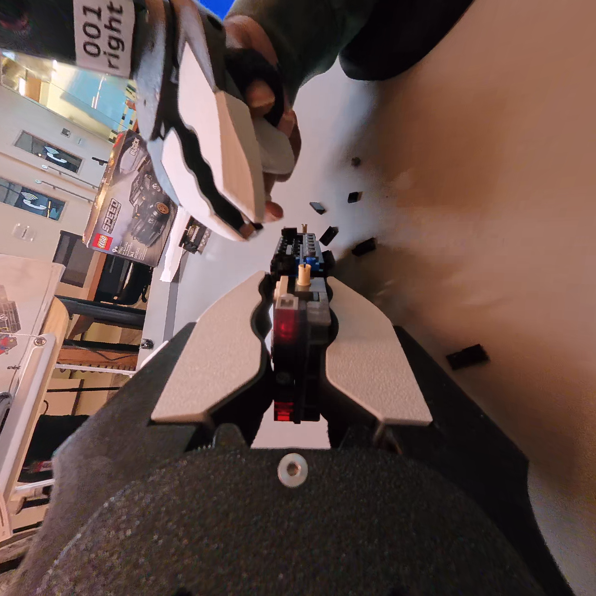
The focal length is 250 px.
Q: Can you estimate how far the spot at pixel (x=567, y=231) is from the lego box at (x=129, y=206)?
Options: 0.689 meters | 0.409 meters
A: 0.689 meters
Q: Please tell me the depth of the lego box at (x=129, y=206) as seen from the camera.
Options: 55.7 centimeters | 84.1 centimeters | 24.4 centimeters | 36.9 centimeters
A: 55.7 centimeters
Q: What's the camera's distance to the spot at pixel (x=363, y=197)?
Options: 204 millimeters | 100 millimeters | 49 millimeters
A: 204 millimeters
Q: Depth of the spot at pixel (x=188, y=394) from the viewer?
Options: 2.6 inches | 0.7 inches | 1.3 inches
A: 2.6 inches
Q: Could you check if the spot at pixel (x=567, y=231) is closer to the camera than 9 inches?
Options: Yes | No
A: Yes
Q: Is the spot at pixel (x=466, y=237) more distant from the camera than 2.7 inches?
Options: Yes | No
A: Yes
